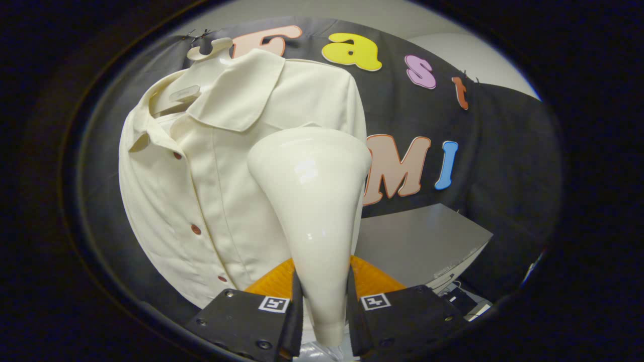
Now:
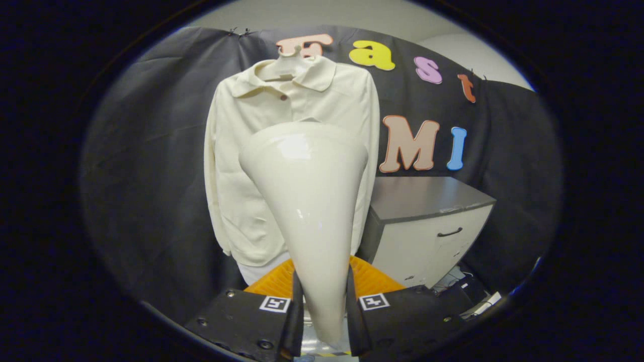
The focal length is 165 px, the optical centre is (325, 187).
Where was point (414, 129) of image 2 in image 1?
[402, 150]
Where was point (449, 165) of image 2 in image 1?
[437, 185]
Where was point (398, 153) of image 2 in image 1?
[381, 182]
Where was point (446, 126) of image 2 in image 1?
[437, 141]
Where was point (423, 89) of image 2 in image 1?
[414, 97]
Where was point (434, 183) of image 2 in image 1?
[425, 222]
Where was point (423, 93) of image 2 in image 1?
[414, 102]
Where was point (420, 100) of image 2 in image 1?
[410, 111]
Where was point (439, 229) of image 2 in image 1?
hidden
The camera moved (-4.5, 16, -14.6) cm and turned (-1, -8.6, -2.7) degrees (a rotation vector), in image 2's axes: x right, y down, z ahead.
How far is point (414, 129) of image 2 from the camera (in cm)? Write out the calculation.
Match in image 1: (402, 150)
Lens distortion: too large to triangulate
Depth: about 66.7 cm
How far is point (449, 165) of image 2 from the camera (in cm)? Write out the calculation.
Match in image 1: (437, 185)
Lens distortion: too large to triangulate
Depth: about 76.7 cm
